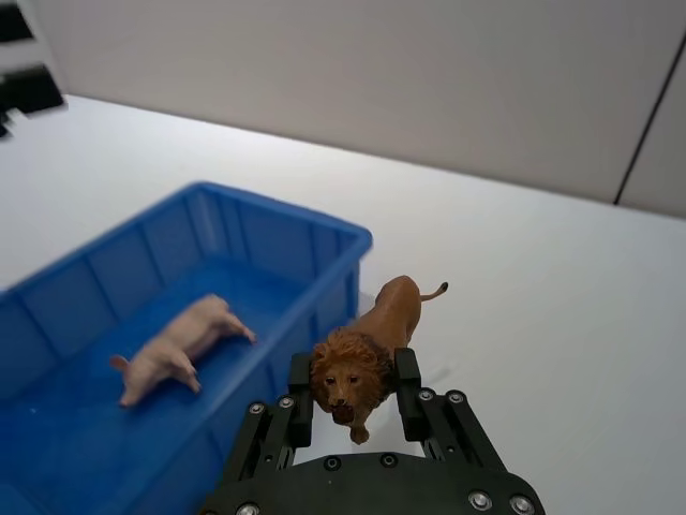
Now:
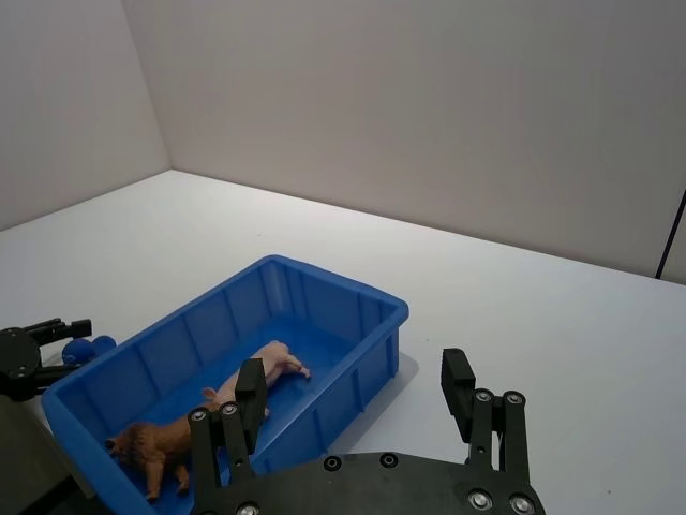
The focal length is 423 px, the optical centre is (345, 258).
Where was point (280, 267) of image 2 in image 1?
[211, 197]
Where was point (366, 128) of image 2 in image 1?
[303, 39]
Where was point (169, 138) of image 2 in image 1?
[58, 55]
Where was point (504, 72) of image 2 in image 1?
out of view
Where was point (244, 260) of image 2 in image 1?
[165, 196]
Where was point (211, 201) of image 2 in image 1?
[119, 130]
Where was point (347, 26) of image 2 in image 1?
out of view
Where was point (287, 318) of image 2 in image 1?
[223, 258]
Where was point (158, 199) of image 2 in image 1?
[49, 128]
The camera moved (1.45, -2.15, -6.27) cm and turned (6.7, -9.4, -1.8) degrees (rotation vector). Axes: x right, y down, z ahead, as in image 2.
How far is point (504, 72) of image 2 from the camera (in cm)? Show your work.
Same point in image 1: out of view, so can't triangulate
Estimated depth: about 49.1 cm
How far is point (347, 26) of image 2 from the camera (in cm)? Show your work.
Same point in image 1: out of view, so can't triangulate
Estimated depth: about 57.0 cm
